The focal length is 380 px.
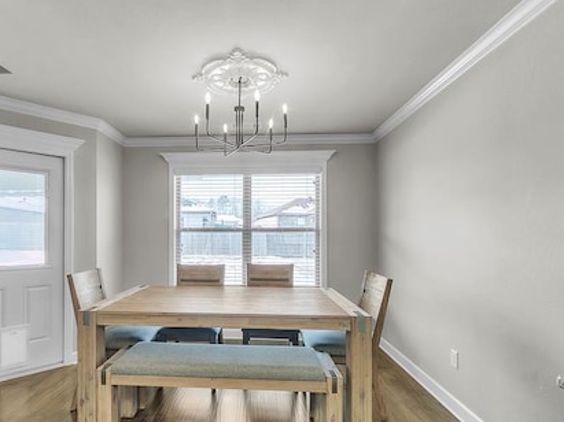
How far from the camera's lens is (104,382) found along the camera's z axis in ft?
6.47

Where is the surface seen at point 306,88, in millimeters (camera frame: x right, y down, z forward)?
(170, -948, 3036)

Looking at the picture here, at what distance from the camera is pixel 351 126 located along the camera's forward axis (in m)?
4.17

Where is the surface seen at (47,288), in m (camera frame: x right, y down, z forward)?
(-2.14, 0.70, 3.17)

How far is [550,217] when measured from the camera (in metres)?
1.85

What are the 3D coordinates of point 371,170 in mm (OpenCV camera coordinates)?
(988, -451, 4502)

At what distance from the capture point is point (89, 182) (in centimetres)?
351

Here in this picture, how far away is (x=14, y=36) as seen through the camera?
2072 millimetres

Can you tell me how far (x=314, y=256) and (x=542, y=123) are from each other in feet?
9.31

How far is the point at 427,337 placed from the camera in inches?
120

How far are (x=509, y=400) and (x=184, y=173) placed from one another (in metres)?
3.62

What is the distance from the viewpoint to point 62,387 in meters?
2.75

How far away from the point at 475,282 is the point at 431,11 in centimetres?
154

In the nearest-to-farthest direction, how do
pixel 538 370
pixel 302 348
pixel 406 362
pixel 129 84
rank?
pixel 538 370
pixel 302 348
pixel 129 84
pixel 406 362

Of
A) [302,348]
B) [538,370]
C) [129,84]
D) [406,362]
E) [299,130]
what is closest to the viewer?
[538,370]

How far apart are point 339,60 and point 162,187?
2637mm

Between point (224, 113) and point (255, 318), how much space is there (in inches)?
86.2

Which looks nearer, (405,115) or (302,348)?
(302,348)

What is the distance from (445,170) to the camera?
112 inches

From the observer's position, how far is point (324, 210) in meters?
4.45

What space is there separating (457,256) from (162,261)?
309cm

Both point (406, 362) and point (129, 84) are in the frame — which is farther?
point (406, 362)
